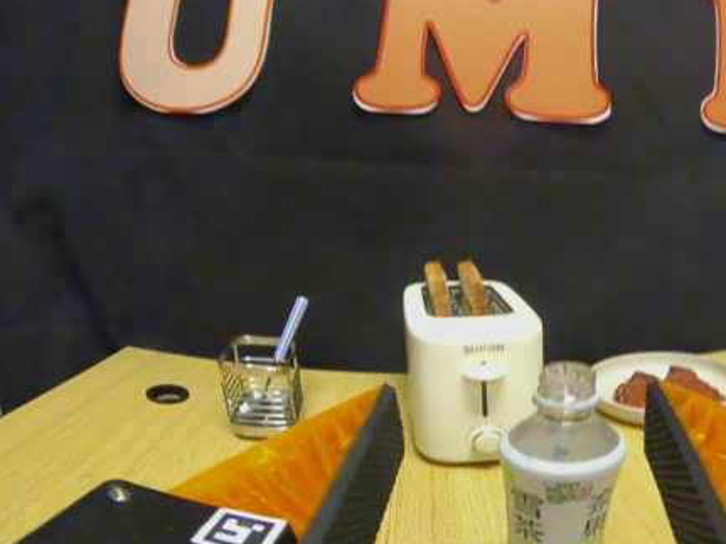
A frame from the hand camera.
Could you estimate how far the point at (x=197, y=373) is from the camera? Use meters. 0.645 m
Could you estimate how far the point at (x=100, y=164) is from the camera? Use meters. 0.707 m
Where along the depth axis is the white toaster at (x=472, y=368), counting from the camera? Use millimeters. 425 mm
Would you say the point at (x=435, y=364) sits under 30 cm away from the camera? nope
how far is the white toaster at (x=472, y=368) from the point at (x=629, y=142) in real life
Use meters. 0.418 m
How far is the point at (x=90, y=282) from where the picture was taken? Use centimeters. 75.1 cm
